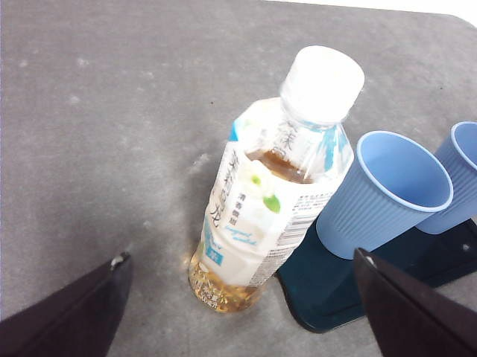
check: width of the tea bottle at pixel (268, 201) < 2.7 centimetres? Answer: No
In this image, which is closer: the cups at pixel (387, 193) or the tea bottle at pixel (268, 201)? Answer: tea bottle
